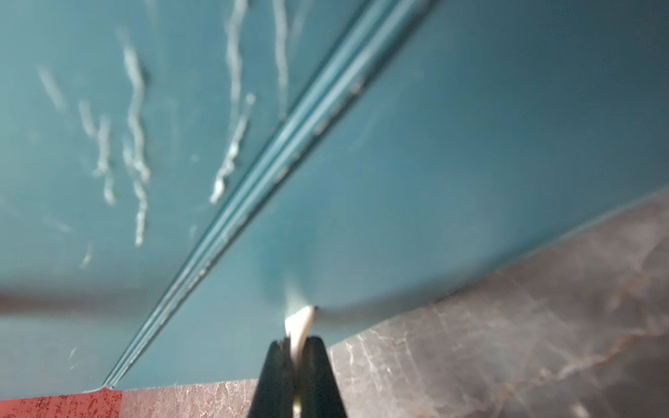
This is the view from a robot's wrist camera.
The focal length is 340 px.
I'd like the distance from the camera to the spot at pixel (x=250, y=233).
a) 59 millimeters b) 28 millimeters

a

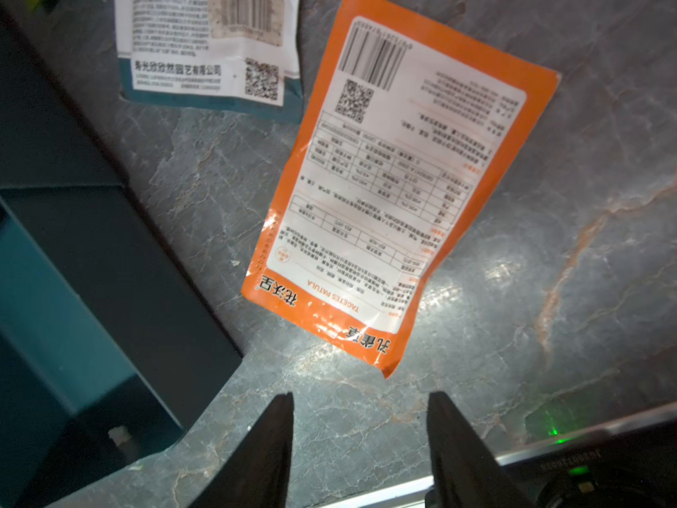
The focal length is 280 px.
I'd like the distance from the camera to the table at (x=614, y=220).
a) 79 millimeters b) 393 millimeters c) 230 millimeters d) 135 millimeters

d

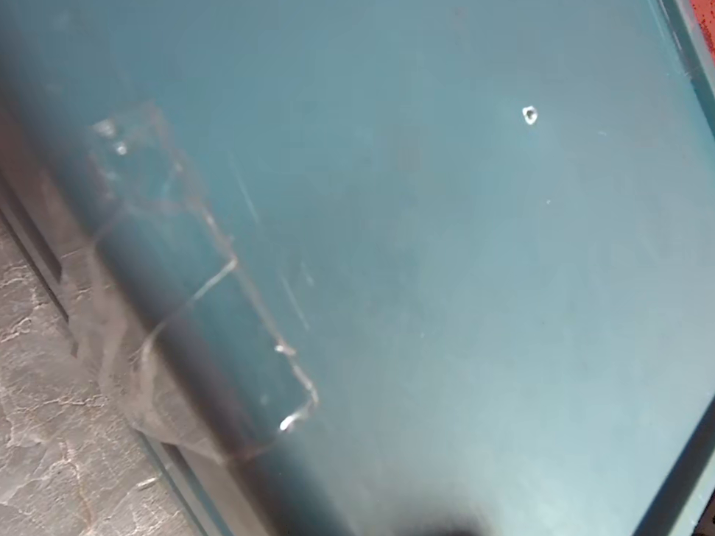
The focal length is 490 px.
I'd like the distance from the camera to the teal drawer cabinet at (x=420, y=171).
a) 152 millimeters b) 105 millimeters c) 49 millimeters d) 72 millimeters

b

